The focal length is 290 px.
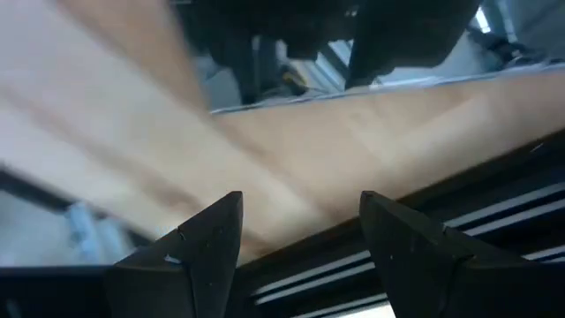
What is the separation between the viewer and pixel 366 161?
0.467 feet

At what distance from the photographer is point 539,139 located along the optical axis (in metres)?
0.13

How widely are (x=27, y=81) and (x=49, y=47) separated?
0.077 feet

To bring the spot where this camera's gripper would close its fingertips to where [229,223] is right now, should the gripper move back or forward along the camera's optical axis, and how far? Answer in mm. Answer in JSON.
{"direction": "back", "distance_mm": 24}

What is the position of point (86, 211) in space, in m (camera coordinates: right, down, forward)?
(-0.111, 0.030, 0.163)

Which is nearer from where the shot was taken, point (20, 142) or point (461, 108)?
point (461, 108)

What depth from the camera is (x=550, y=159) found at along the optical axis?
129mm

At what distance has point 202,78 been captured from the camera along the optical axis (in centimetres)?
11.1

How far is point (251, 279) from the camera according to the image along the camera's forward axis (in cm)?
21.1

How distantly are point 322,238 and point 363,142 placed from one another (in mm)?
84

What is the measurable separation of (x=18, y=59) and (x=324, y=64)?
4.59 inches

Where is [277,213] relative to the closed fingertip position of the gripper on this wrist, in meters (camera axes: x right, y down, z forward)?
(-0.013, 0.015, 0.068)

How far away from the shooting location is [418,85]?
108 millimetres

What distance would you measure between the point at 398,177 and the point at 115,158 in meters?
0.15

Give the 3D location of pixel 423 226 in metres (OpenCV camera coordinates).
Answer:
(0.036, 0.017, 0.073)

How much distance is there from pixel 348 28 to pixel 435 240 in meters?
0.07

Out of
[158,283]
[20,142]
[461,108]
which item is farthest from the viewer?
[20,142]

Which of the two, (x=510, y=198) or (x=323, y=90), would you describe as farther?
(x=510, y=198)

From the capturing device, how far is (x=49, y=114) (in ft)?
0.42

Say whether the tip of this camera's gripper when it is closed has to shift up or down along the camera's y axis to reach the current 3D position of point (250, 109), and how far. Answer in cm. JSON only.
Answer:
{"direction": "up", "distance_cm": 3.9}

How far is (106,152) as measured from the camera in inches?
5.67

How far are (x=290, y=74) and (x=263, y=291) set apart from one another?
161 millimetres

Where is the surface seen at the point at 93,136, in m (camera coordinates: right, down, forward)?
(-0.090, -0.011, 0.136)

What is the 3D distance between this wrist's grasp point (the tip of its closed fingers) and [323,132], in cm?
3.8

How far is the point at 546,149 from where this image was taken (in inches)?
5.10

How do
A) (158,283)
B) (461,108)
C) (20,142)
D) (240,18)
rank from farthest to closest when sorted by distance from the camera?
(20,142)
(461,108)
(240,18)
(158,283)

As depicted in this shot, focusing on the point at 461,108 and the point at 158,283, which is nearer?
the point at 158,283
